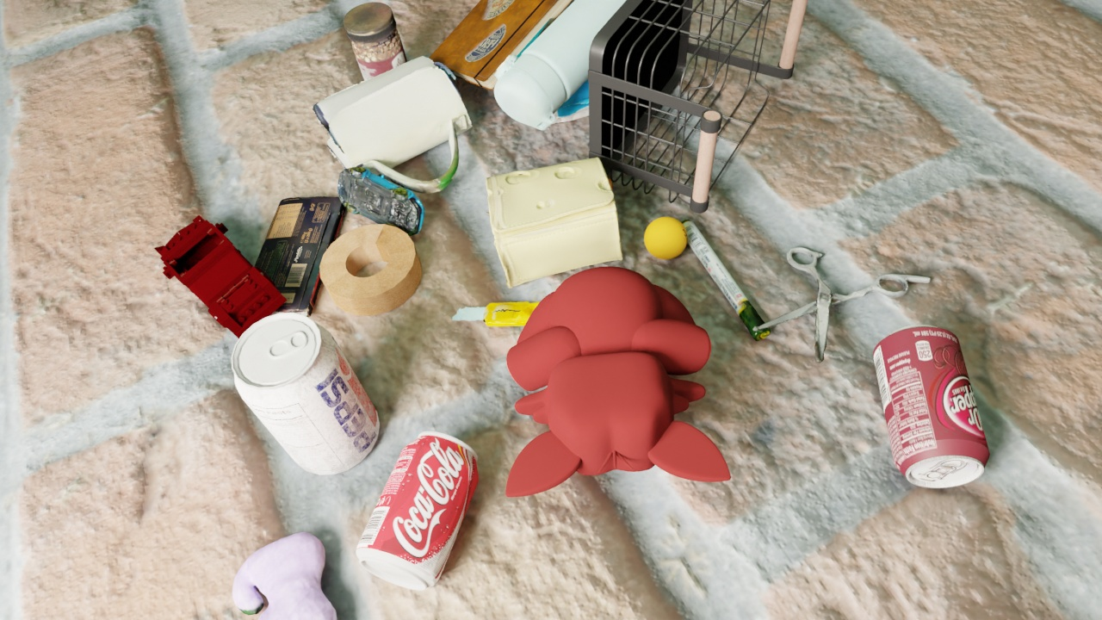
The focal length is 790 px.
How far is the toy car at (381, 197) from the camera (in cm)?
80.8
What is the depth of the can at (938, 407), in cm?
59.8
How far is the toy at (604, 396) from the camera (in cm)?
60.9
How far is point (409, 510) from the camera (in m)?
0.562
